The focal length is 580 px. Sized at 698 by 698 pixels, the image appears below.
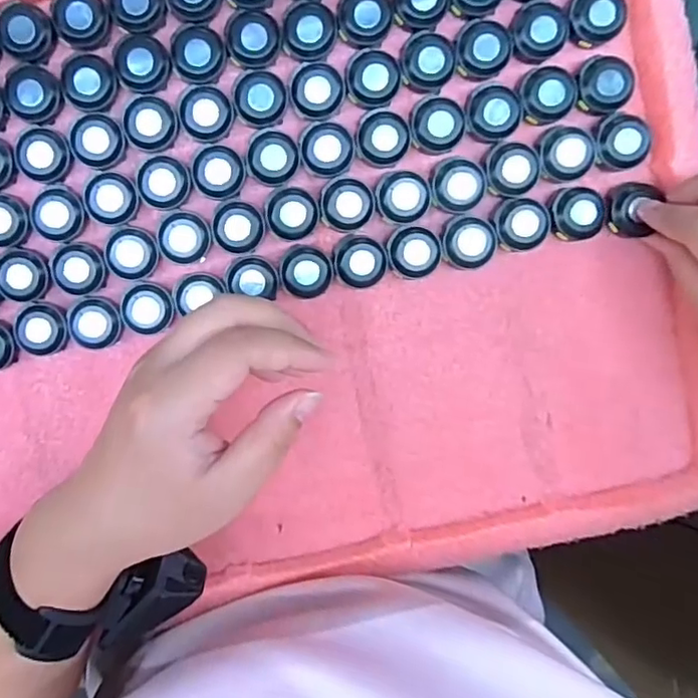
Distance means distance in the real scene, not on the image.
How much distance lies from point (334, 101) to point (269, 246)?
8.5 cm

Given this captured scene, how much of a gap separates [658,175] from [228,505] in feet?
0.961

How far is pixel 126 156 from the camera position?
30.1 cm

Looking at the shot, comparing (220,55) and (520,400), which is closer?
(220,55)

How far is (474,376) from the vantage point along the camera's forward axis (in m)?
0.356

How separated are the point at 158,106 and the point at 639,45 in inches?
10.39

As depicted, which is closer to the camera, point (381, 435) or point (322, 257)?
point (322, 257)

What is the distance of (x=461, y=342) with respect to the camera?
13.86 inches

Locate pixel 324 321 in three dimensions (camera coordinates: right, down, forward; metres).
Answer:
(-0.016, -0.016, 0.337)

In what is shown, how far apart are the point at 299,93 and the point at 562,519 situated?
283 mm

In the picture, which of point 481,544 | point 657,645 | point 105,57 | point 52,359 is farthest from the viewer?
point 657,645

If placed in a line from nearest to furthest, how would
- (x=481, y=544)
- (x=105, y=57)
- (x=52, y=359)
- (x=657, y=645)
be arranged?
(x=105, y=57) → (x=52, y=359) → (x=481, y=544) → (x=657, y=645)

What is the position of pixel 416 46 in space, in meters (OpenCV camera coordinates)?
(0.035, -0.161, 0.306)

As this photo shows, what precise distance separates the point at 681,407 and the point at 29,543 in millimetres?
363

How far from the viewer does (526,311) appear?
353 millimetres

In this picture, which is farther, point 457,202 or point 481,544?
point 481,544

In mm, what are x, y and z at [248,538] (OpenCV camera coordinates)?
(-62, 112, 353)

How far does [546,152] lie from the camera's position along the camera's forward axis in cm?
32.9

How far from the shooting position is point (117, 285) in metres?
0.320

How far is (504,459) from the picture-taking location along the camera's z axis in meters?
0.367

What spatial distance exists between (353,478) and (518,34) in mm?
264

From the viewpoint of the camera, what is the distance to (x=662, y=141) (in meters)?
0.341

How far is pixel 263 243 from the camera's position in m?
0.323
